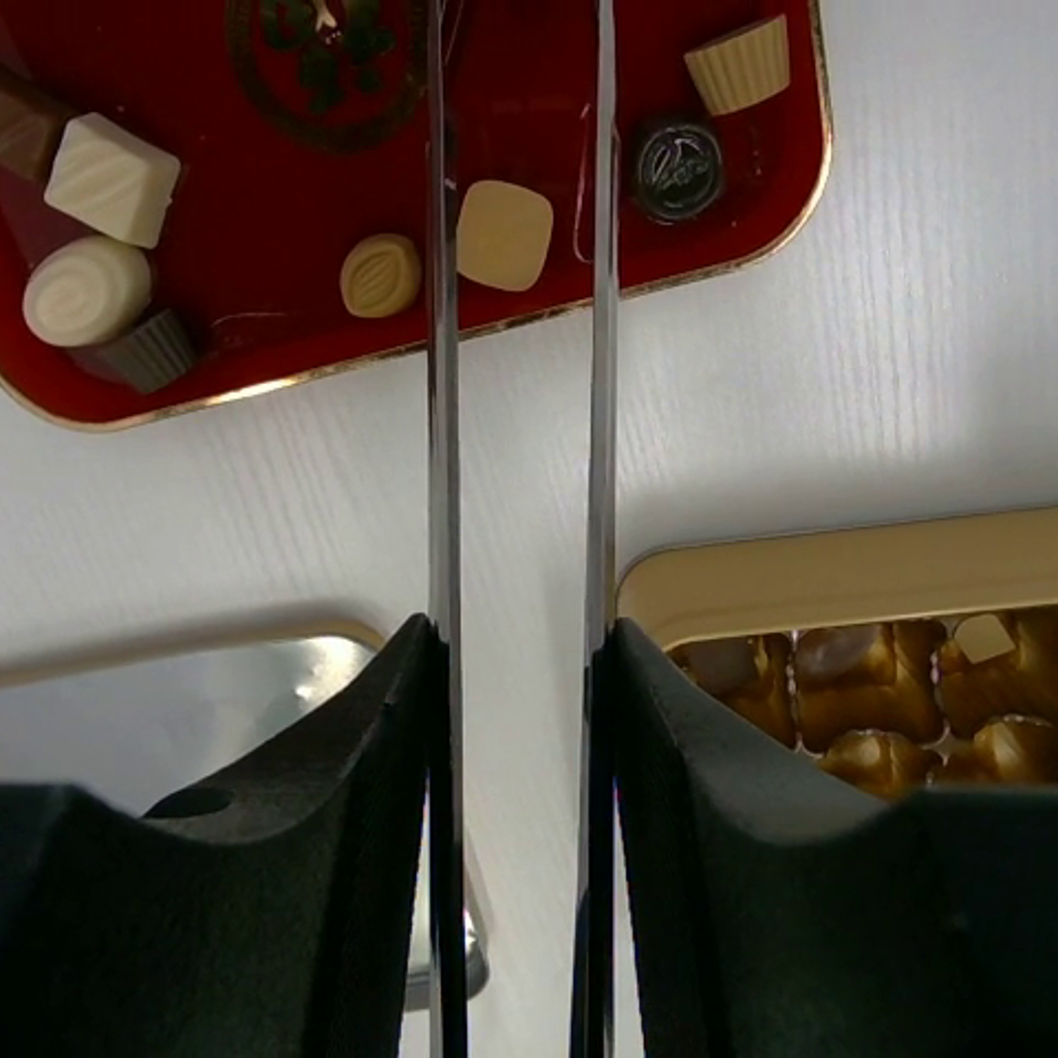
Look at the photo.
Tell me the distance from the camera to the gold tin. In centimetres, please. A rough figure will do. 25
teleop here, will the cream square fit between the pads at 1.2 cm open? No.
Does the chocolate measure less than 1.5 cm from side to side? No.
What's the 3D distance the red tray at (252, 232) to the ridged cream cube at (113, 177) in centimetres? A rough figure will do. 4
